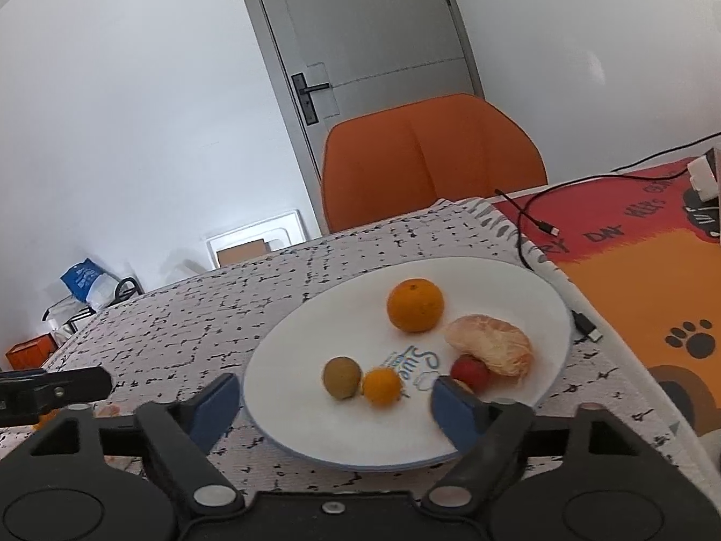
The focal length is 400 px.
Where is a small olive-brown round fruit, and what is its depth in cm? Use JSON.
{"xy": [341, 375], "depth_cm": 24.8}
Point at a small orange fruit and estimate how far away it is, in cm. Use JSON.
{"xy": [416, 302], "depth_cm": 28.0}
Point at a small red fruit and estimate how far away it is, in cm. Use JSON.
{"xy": [467, 370], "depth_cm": 20.9}
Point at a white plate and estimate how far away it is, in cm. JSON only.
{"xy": [353, 435], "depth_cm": 21.8}
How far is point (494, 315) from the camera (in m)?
0.26
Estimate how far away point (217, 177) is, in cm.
174.8
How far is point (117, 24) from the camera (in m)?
1.42
